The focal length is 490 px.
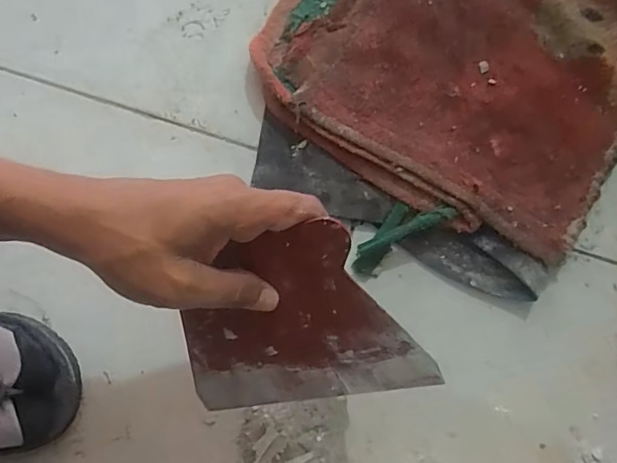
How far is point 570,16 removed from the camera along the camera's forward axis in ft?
1.53

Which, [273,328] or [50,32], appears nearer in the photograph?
[273,328]

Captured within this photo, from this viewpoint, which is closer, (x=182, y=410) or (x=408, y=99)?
(x=182, y=410)

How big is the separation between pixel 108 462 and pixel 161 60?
1.191 feet

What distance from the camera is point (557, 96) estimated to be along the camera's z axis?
46.2cm

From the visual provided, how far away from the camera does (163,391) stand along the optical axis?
16.14 inches

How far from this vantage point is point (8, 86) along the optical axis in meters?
0.47

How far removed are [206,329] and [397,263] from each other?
0.19 metres

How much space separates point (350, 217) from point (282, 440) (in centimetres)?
19.6

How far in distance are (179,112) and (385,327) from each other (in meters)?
0.30

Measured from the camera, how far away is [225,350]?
32.8 centimetres

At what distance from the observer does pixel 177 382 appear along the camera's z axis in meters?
0.41

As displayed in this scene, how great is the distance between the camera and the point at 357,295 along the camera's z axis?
282 millimetres

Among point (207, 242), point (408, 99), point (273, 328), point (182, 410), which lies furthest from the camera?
point (408, 99)

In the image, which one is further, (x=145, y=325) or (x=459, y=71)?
(x=459, y=71)

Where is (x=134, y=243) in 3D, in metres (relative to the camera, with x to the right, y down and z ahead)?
(-0.087, 0.006, 0.247)

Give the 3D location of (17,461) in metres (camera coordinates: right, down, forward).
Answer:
(-0.234, 0.185, 0.396)

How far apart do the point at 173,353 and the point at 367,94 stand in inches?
11.19

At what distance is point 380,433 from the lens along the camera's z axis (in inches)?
16.10

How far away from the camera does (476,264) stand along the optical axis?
17.28 inches

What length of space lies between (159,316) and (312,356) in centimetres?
16.8

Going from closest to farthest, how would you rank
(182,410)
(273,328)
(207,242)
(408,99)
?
(207,242) → (273,328) → (182,410) → (408,99)

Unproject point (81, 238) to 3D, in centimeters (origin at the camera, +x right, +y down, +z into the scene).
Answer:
(-11.5, 0.3, 25.1)
